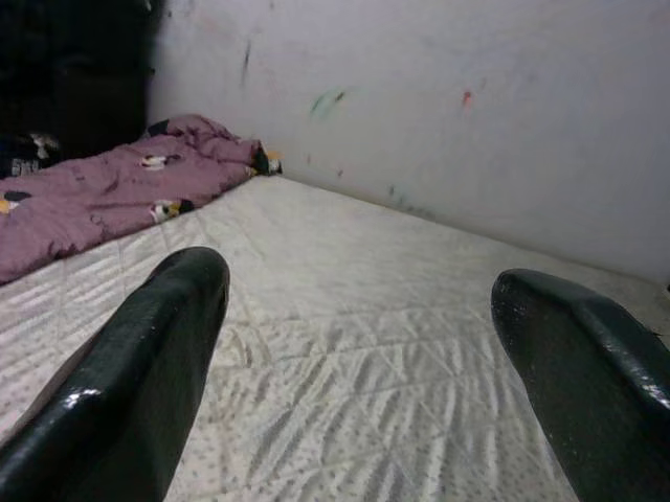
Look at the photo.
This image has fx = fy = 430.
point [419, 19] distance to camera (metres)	1.199
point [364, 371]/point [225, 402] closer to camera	point [225, 402]
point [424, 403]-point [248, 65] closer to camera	point [424, 403]
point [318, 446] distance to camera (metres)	0.534
